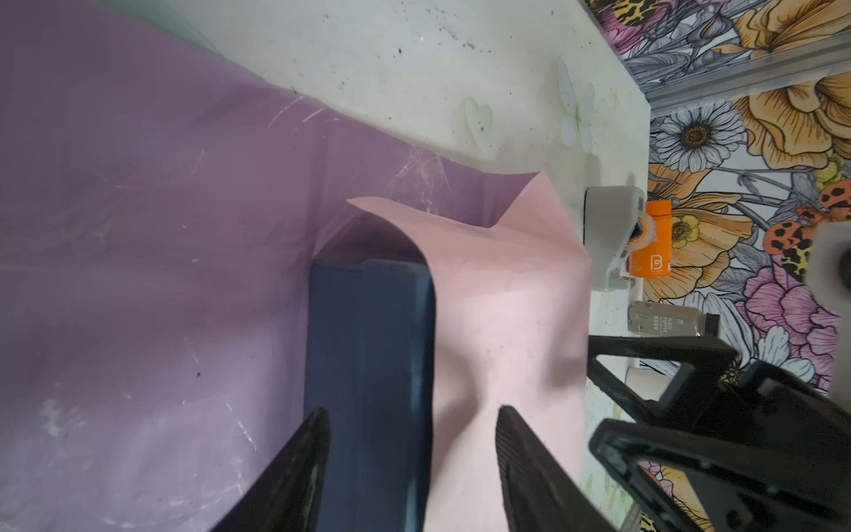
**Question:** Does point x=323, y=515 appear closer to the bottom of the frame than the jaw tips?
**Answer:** Yes

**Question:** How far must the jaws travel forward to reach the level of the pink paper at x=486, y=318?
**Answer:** Approximately 1.9cm

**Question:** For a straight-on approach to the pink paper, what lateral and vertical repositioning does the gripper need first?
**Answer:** Right by 2.5cm, up by 2.5cm

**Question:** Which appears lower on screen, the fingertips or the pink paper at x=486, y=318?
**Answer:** The fingertips

